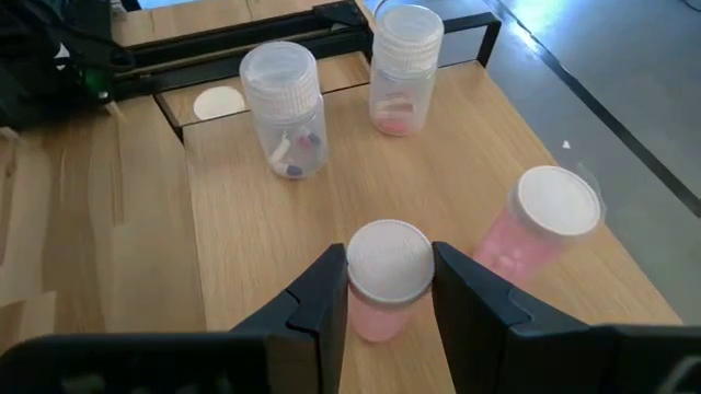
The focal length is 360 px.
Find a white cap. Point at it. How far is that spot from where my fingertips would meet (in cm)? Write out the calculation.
Where the fingertips would meet: pixel (391, 259), depth ≈ 10.9 cm
White cap: pixel (278, 66), depth ≈ 15.1 cm
Ahead = object depth - fingertip depth = 15.1 - 10.9 = 4.2 cm
Right of the fingertips ≈ -4.4 cm
Down from the fingertips ≈ -7.5 cm
Distance = √(ahead² + right² + down²) = √(4.2² + (-4.4)² + (-7.5)²) = 9.7 cm
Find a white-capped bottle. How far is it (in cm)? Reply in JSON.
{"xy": [410, 25], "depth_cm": 16.7}
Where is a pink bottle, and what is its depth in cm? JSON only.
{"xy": [549, 217], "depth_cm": 11.0}
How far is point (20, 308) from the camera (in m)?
0.290
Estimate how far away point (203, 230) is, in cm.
17.0
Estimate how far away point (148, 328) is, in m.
0.284
